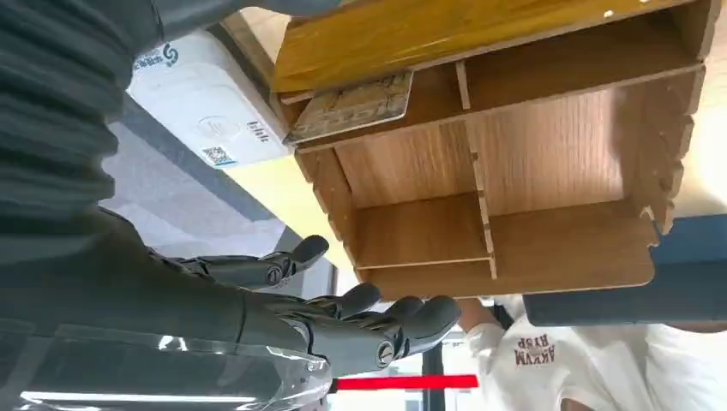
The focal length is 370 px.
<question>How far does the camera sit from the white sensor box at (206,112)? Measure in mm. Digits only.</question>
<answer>264</answer>
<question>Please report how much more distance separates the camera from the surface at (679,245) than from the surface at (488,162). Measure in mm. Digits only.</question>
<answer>179</answer>
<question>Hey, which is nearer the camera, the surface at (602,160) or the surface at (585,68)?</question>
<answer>surface at (585,68)</answer>
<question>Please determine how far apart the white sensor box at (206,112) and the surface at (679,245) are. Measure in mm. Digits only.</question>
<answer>521</answer>
